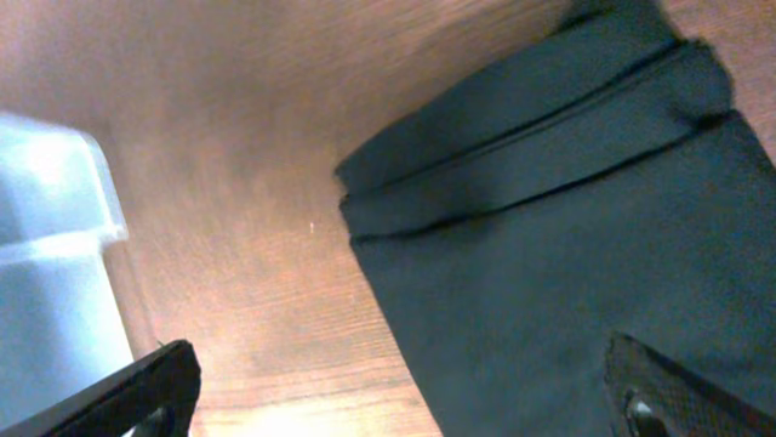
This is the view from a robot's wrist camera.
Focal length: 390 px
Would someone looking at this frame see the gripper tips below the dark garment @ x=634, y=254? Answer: yes
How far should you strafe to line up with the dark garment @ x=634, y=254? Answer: 108mm right
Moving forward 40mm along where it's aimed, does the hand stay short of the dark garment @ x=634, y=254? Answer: yes
